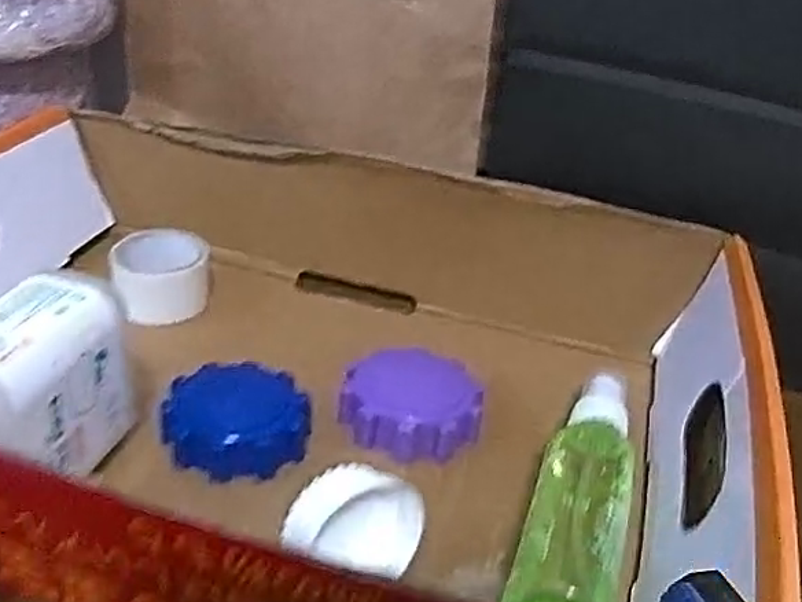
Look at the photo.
Input: In this image, is the purple-rimmed round lid at [407, 402] narrower than 1in? (Y/N)
Output: N.
Input: Which is closer to where the photo was taken from, the cardboard box or the purple-rimmed round lid at [407, 402]?
Output: The purple-rimmed round lid is nearer.
Input: Measure the cardboard box at [338, 259] to the purple-rimmed round lid at [407, 402], straight line.
Output: roughly 4.5in
